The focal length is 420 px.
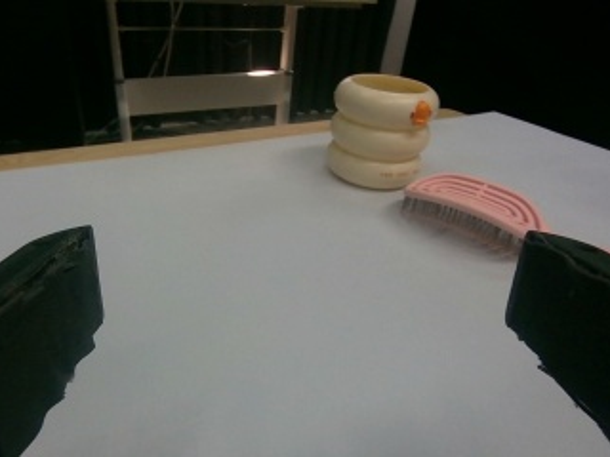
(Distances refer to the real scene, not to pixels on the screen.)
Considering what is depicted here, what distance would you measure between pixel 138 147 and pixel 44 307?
1.647ft

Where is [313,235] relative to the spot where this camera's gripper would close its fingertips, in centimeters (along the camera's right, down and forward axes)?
(0.8, -0.2, 24.1)

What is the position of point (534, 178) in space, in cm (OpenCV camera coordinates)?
(27.1, -6.0, 51.7)

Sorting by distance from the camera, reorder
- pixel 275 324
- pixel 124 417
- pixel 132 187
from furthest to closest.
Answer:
pixel 132 187, pixel 275 324, pixel 124 417

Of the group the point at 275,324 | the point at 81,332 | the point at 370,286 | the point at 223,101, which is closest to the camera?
the point at 81,332

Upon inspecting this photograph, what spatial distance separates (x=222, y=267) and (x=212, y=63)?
201.1cm

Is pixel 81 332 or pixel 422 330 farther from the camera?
pixel 422 330

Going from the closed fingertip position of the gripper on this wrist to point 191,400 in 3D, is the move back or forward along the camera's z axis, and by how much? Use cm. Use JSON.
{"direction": "forward", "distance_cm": 9.5}

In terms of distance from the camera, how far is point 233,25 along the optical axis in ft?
6.55

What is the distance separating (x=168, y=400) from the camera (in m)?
0.21

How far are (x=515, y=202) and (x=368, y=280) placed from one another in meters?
0.16

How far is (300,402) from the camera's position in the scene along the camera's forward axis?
0.22 meters

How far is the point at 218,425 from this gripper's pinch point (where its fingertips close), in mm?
131

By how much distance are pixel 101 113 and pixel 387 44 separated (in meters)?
1.70

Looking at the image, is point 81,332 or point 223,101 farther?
point 223,101

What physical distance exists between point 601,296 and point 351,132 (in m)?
0.36

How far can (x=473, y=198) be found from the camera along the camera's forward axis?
37.6 cm

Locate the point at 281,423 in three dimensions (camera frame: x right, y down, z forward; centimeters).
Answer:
(-1.2, 9.7, 20.6)

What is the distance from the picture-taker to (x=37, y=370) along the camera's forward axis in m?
0.07

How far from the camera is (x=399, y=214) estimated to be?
1.329ft

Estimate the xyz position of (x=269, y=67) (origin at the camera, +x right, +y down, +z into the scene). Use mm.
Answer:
(-191, -860, 2197)

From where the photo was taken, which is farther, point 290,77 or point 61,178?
point 290,77

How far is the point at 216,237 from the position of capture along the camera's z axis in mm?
336

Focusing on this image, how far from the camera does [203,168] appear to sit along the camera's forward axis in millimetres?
443

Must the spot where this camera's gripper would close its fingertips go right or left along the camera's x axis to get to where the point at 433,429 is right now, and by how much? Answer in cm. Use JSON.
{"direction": "right", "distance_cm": 6.6}

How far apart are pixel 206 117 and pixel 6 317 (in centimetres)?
239.2

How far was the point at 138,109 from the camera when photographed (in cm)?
170.2
